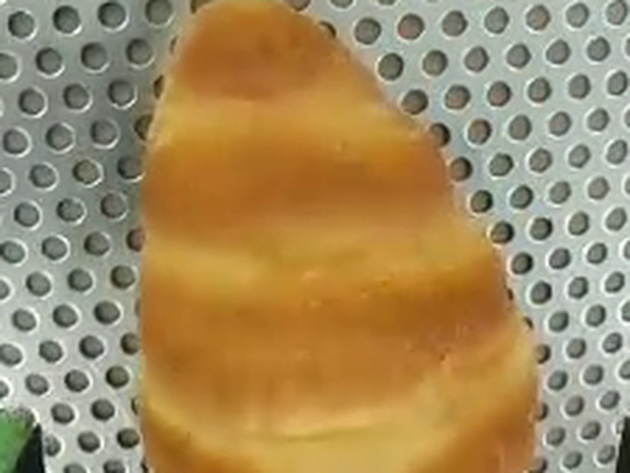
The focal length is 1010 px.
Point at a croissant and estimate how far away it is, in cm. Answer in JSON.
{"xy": [326, 342], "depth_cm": 14.7}
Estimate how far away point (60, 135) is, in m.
0.18
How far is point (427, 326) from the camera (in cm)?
15.1
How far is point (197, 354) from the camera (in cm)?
15.0
